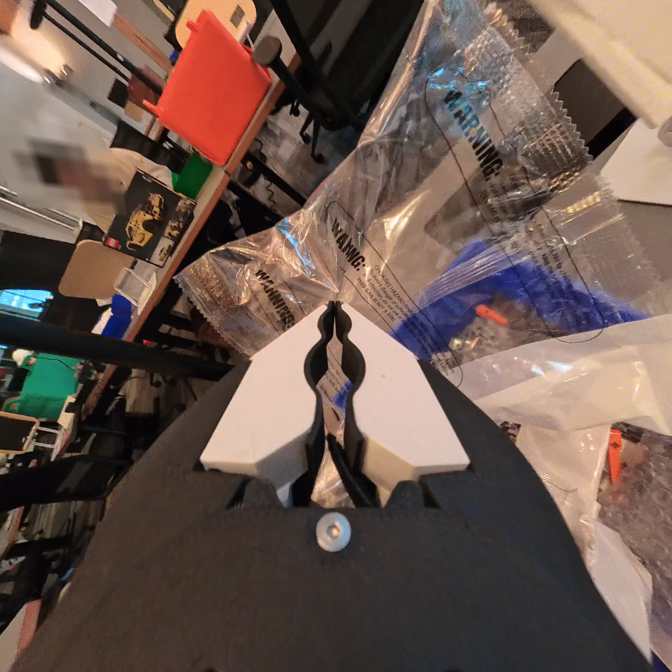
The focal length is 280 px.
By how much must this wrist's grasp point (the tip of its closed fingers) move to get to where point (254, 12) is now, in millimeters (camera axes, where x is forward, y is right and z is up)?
(1098, -362, 1419)

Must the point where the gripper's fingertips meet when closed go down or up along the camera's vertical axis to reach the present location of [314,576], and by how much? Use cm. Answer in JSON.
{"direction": "down", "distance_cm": 5.3}

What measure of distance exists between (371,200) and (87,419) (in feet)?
8.120

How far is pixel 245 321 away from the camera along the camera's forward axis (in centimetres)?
16.6

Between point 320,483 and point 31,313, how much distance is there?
5867mm

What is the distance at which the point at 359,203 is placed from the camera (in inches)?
5.53

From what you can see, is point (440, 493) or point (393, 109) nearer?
point (440, 493)

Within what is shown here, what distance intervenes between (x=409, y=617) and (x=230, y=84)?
150.6 centimetres

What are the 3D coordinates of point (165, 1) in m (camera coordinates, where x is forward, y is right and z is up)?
(2.660, -1.610, 3.155)

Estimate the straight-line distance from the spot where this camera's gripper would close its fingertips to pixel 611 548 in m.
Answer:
0.221

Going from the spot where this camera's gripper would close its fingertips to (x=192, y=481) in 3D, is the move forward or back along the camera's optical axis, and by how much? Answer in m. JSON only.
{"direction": "back", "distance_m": 0.091}

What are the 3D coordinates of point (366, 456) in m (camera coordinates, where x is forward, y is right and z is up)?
(0.070, 0.007, -0.030)

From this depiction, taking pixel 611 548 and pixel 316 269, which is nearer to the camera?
pixel 316 269

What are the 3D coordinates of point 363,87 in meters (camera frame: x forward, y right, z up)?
(1.005, 0.097, 0.886)

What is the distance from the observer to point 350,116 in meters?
1.010

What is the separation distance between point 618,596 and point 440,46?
296 mm

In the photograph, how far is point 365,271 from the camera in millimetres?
149

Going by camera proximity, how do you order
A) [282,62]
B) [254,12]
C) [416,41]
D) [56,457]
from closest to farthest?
1. [416,41]
2. [282,62]
3. [254,12]
4. [56,457]

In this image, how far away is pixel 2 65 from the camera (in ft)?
13.019

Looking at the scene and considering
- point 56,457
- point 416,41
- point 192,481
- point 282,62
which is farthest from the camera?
point 56,457

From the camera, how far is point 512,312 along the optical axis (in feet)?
0.498

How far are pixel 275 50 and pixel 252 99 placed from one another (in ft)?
0.872

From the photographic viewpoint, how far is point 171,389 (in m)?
2.693

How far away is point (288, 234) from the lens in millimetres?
150

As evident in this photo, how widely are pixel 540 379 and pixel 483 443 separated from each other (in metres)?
0.124

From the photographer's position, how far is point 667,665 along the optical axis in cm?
17.4

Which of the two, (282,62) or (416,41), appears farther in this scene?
(282,62)
